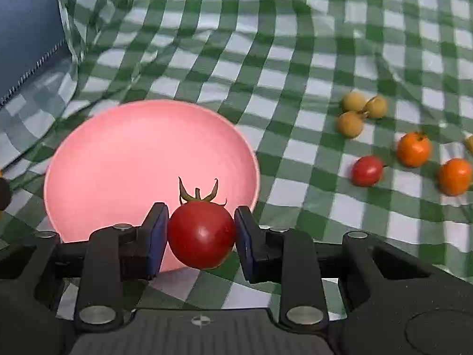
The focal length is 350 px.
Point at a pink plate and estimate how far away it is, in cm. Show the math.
Location: (123, 162)
Opposite edges: (44, 183), (248, 145)
Apparent span = √((248 - 44)² + (183 - 145)²) = 208 px
Actual span ≈ 19.6 cm
Distance = focal length · actual span / apparent span = 350 · 19.6 / 208 = 33.0 cm
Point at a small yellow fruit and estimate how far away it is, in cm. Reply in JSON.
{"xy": [348, 123], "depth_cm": 36.4}
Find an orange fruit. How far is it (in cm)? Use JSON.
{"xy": [455, 175], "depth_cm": 29.0}
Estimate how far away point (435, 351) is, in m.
0.039
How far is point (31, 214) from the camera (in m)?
0.300
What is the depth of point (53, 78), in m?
0.418
